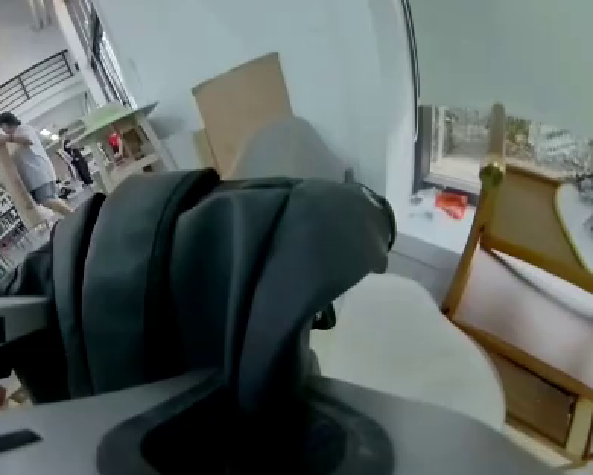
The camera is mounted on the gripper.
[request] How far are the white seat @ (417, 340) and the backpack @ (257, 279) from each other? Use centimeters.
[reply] About 47.3 cm.
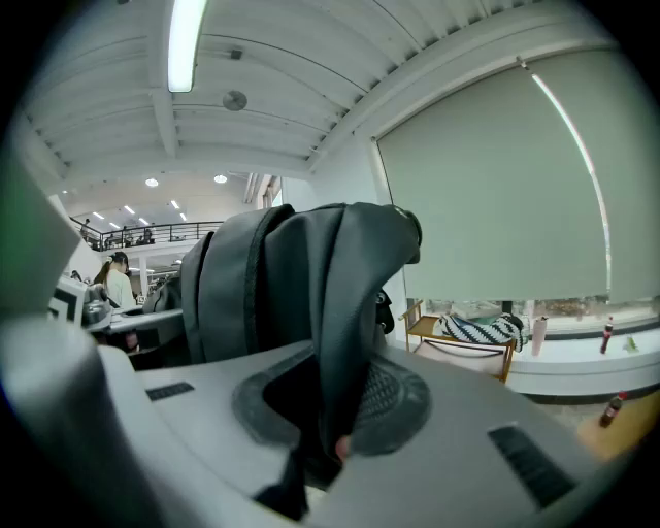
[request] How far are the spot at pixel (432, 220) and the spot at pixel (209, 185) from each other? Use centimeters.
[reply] About 768.8 cm.
